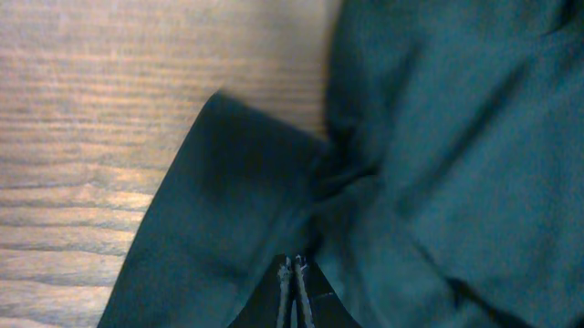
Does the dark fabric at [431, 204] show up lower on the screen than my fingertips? No
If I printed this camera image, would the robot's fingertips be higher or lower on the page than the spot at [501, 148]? Lower
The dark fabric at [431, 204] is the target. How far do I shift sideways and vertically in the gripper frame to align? 7.9cm right, 2.3cm down
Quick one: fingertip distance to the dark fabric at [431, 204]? Around 10.9cm
